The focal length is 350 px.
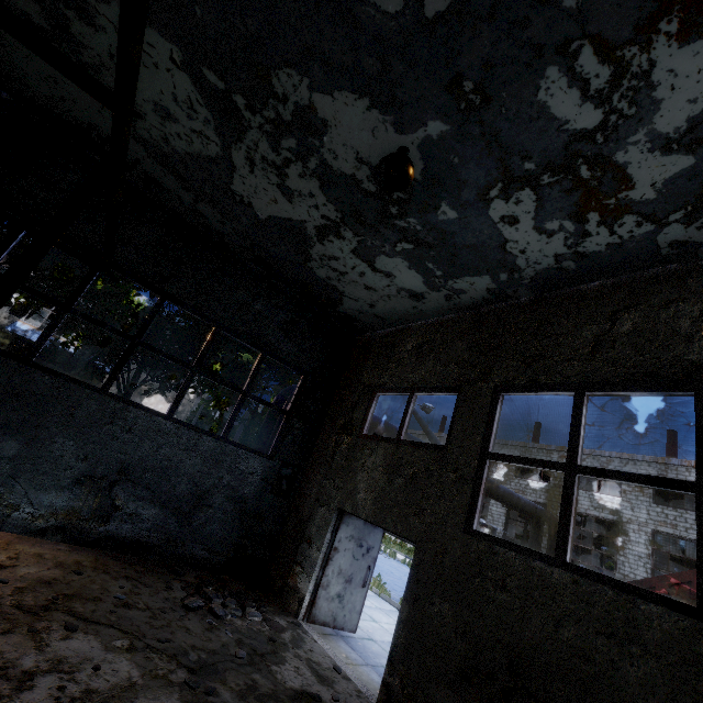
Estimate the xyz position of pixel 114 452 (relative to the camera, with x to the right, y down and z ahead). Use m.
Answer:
(-4.71, 2.00, 7.00)

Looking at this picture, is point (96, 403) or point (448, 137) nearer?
point (448, 137)

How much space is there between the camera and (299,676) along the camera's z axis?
16.7 ft

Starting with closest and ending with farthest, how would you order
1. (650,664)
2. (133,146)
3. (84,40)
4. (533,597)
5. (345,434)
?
(650,664), (533,597), (84,40), (133,146), (345,434)

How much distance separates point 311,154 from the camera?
541 centimetres

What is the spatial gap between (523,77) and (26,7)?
21.8 feet

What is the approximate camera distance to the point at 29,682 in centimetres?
328

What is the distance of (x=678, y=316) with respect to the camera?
4.60 m

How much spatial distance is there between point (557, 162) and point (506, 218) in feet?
3.37

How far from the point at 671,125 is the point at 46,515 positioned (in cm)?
1055

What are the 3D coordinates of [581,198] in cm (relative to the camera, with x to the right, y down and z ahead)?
(299, -199, 457)

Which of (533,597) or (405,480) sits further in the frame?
(405,480)

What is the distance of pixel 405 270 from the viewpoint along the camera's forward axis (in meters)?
7.19

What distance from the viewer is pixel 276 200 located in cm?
663

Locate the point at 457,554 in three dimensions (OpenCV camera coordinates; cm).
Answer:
(158, 303, 525)

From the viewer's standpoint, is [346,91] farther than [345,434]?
No

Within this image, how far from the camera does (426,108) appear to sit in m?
4.23

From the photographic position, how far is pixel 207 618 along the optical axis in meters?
5.69

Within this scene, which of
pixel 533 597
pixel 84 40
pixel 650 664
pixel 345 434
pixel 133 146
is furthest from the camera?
pixel 345 434

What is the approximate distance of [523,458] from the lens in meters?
5.25

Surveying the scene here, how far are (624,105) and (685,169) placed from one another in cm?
109

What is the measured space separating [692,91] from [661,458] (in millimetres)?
26905

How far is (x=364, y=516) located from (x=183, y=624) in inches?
132
